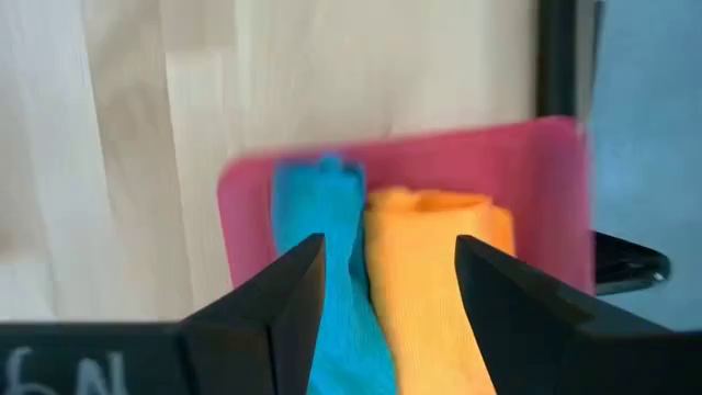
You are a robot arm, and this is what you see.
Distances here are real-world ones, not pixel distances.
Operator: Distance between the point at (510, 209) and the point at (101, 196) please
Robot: Roughly 265 mm.
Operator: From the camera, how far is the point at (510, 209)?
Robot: About 221 mm.
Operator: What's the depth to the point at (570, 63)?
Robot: Approximately 218 mm.
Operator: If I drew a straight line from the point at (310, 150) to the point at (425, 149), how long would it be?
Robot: Estimated: 74 mm.
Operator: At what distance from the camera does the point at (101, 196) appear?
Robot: About 233 mm from the camera.
